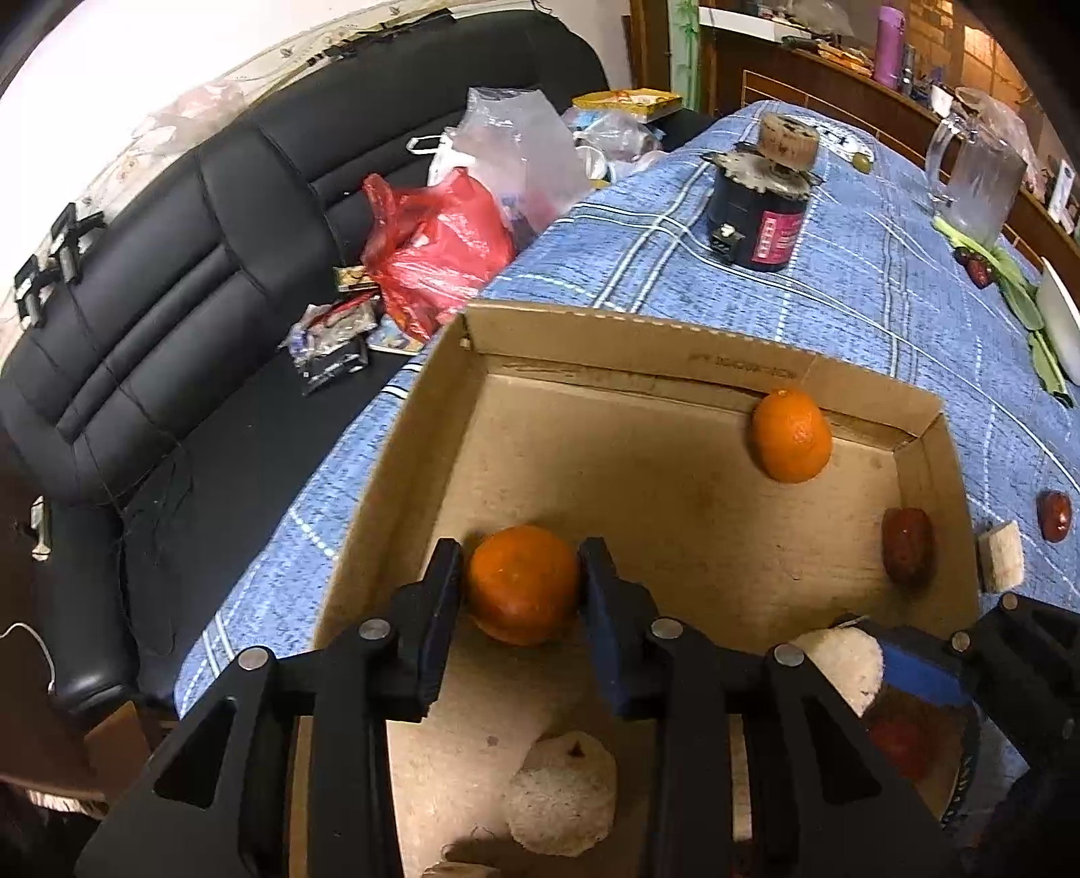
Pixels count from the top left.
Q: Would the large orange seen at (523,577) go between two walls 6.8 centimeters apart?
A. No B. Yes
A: B
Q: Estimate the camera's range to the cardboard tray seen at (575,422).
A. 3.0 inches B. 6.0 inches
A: B
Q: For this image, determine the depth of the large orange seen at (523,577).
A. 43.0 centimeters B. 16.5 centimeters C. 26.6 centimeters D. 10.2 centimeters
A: D
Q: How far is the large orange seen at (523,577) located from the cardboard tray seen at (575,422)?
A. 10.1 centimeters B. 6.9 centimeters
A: B
